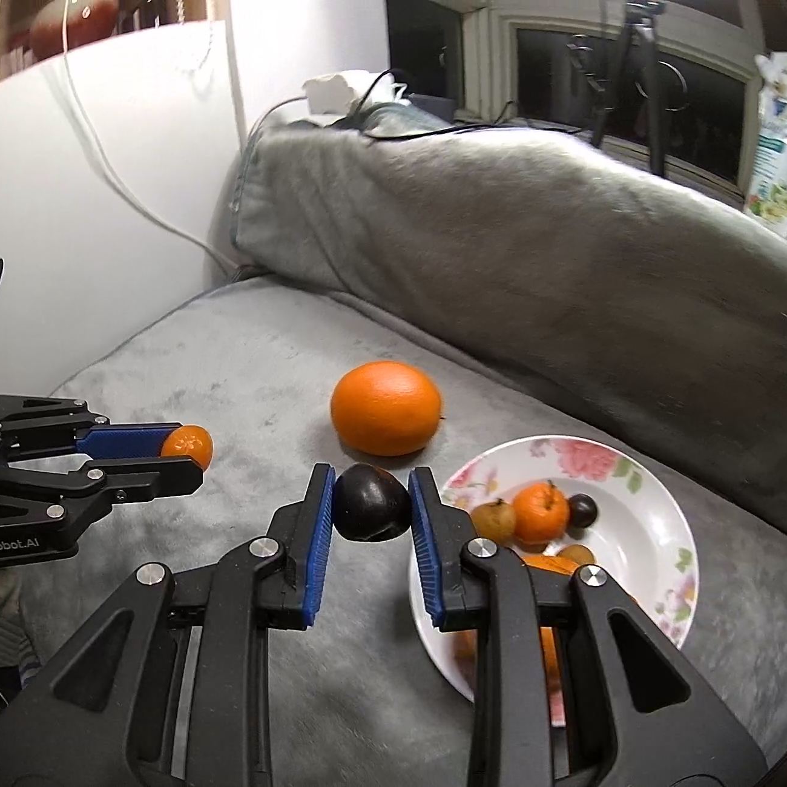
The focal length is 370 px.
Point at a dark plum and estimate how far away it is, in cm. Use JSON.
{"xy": [372, 504], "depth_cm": 10.5}
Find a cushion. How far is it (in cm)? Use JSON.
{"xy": [274, 353], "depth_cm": 36.5}
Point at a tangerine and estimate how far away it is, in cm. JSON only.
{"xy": [541, 512], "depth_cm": 18.4}
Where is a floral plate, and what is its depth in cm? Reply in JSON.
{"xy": [662, 515], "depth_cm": 17.2}
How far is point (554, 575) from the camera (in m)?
0.071
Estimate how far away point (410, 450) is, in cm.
24.7
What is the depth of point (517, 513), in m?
0.193
